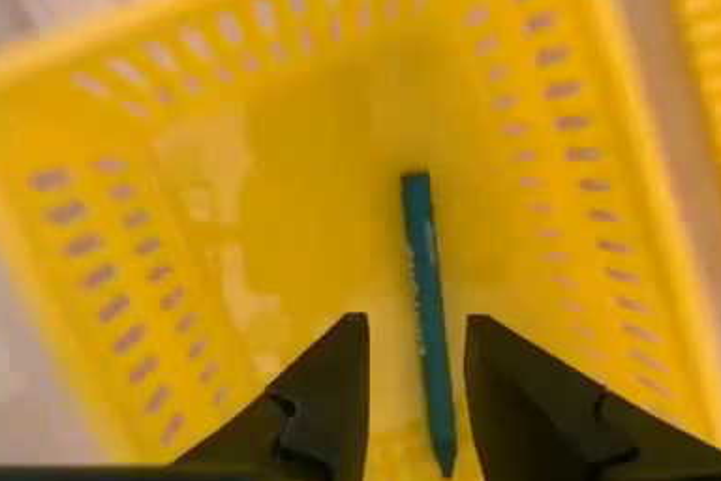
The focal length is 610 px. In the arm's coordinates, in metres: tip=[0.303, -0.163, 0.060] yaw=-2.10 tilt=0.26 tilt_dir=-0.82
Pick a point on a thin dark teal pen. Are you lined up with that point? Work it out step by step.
Thin dark teal pen: pixel (425, 314)
Spot straight below the gripper: (390, 280)
Error right in the picture ≈ 0.008 m
Error up in the picture ≈ -0.008 m
Picture right, in the arm's axes = (cos(yaw), sin(yaw)) = (cos(-2.10), sin(-2.10)) = (-0.505, -0.863)
Picture up, in the arm's axes = (-sin(yaw), cos(yaw)) = (0.863, -0.505)
Move = error right · picture right + error up · picture up = 0.008 · (-0.505, -0.863) + (-0.008) · (0.863, -0.505) = (-0.011, -0.003) m
New position = tip + move = (0.303, -0.163) + (-0.011, -0.003) = (0.292, -0.166) m
Length of the move = √((-0.011)² + (-0.003)²) = 0.011 m
Lined up (within 0.02 m)? 0.011 < 0.02, so yes
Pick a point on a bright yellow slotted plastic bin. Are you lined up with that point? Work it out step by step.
Bright yellow slotted plastic bin: pixel (147, 269)
Spot straight below the gripper: (390, 280)
Error right in the picture ≈ -0.059 m
Error up in the picture ≈ 0.007 m
Picture right, in the arm's axes = (cos(yaw), sin(yaw)) = (cos(-2.10), sin(-2.10)) = (-0.505, -0.863)
Picture up, in the arm's axes = (-sin(yaw), cos(yaw)) = (0.863, -0.505)
Move = error right · picture right + error up · picture up = -0.059 · (-0.505, -0.863) + 0.007 · (0.863, -0.505) = (0.036, 0.047) m
New position = tip + move = (0.303, -0.163) + (0.036, 0.047) = (0.339, -0.116) m
Length of the move = √(0.036² + 0.047²) = 0.059 m
Lined up (within 0.02 m)? 0.059 ≥ 0.02, so no
